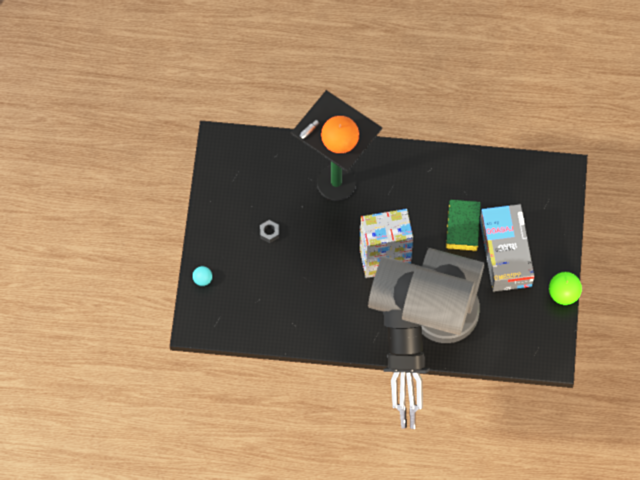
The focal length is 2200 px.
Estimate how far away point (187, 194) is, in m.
5.63
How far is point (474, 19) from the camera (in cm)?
582.3
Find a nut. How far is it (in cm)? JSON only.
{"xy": [267, 226], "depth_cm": 463.4}
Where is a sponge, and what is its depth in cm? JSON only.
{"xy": [463, 225], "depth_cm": 461.3}
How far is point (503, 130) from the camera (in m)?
5.70
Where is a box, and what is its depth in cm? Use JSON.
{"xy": [506, 247], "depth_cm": 455.8}
